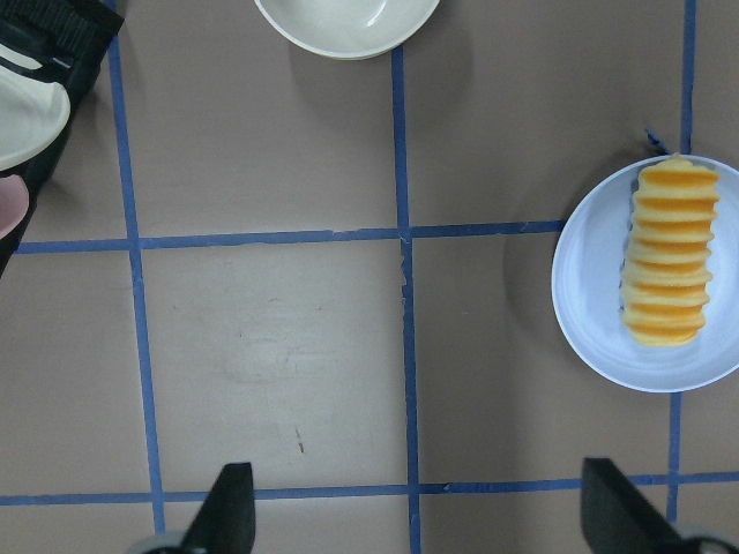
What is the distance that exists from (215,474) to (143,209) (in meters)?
0.253

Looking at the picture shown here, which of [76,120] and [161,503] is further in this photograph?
[161,503]

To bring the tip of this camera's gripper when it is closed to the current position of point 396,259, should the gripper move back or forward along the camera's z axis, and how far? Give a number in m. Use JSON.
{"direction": "forward", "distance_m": 0.313}

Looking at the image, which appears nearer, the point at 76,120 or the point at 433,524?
the point at 76,120

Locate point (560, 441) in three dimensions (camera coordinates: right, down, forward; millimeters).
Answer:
(174, 150, 495)

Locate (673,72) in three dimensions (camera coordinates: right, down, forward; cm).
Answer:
(25.4, -17.5, 45.0)

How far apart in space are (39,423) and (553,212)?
507 millimetres

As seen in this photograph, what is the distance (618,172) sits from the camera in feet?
1.416

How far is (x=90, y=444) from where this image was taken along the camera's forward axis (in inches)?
19.67

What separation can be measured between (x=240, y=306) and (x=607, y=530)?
1.296 feet

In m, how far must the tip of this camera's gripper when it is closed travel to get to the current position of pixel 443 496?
0.376

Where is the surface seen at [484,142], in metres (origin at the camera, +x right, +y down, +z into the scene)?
(0.096, -0.117, 0.459)

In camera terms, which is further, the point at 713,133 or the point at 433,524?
the point at 433,524

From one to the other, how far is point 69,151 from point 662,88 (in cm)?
51.1

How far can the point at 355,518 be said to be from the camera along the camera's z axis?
0.506 meters

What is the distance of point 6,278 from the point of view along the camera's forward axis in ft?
1.574

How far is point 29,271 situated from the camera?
0.479 m

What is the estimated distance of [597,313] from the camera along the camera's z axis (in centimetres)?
47.4

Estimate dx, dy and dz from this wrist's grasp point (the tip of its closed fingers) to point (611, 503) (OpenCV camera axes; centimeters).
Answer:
(4.4, -0.4, -3.4)

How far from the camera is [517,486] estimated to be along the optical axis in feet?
1.642

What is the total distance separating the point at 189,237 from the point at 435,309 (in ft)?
0.746

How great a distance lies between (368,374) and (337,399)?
3.7cm

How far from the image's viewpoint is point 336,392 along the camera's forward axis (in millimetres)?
491

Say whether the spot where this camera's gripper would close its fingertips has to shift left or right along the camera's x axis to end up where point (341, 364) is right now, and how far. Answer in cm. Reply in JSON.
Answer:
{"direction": "left", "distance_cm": 4.1}

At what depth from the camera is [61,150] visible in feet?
1.519
